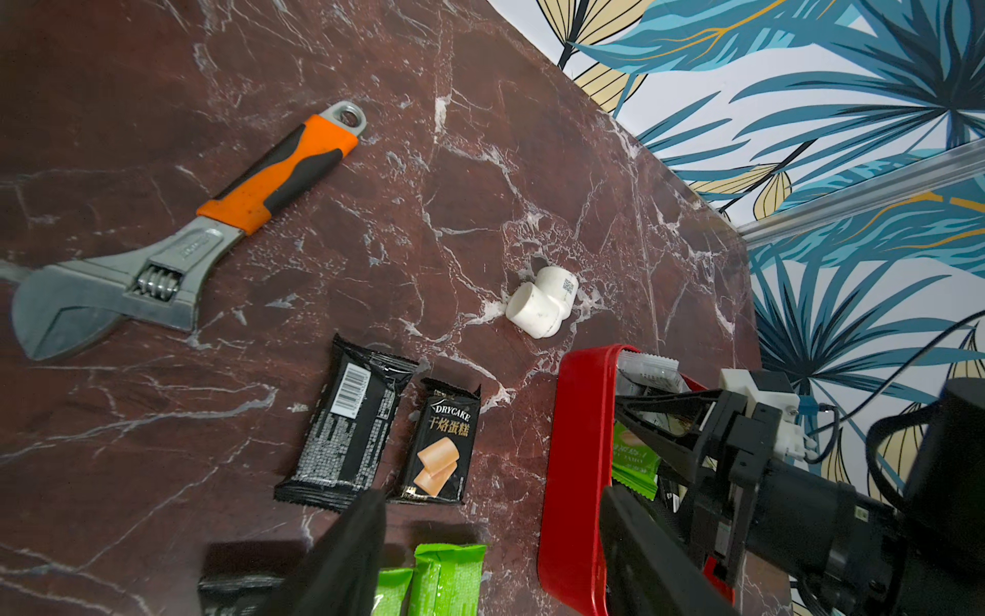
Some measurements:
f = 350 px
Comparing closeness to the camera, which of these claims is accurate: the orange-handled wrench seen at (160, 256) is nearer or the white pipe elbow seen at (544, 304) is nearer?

the orange-handled wrench is nearer

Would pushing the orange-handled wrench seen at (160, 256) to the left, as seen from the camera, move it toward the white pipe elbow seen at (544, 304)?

no

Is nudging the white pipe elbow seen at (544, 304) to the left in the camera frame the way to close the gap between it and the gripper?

yes

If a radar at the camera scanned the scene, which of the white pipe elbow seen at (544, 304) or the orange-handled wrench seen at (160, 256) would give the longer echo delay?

the white pipe elbow

